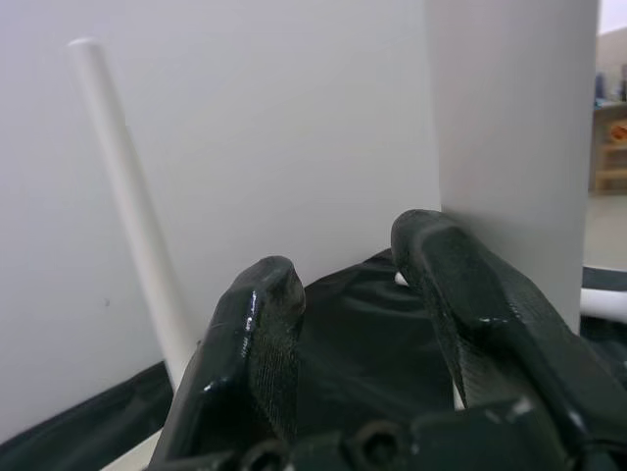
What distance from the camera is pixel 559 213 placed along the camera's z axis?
0.082 m

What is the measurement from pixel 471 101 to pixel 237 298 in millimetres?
62

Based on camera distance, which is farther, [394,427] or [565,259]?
[565,259]

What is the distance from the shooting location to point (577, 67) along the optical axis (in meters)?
0.072

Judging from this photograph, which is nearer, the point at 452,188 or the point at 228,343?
the point at 228,343

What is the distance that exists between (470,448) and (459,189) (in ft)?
0.177

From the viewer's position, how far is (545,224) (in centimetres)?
8.3

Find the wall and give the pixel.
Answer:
[255,128]

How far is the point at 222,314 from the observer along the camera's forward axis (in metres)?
0.070

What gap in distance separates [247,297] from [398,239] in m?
0.035

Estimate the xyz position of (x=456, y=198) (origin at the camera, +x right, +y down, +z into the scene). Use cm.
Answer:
(3.2, -0.8, 9.3)

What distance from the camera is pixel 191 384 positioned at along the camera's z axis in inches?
2.57

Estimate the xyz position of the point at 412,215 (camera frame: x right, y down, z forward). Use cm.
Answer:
(2.0, -0.4, 8.6)

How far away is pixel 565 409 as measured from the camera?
6.2 cm

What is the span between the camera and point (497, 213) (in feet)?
0.286

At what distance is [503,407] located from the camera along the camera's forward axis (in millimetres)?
60

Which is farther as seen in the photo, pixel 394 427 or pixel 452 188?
pixel 452 188
